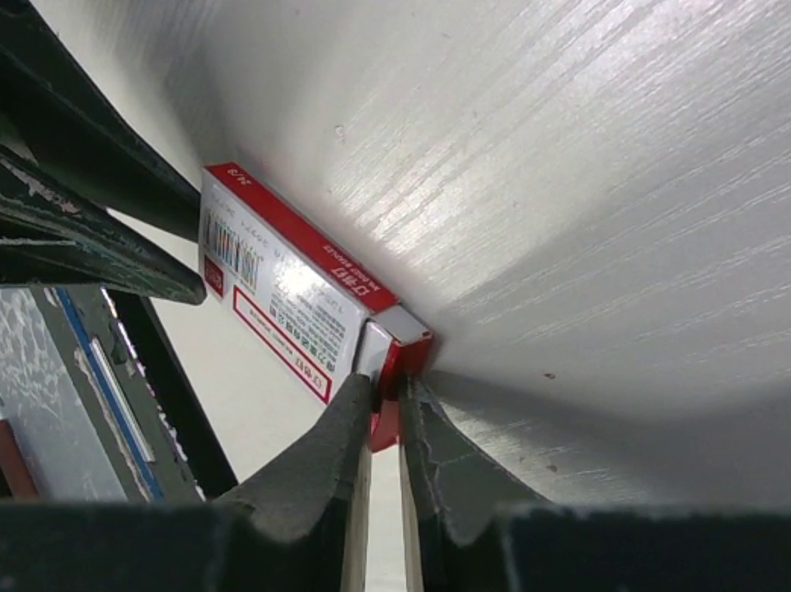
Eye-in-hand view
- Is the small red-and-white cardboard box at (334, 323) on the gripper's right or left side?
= left
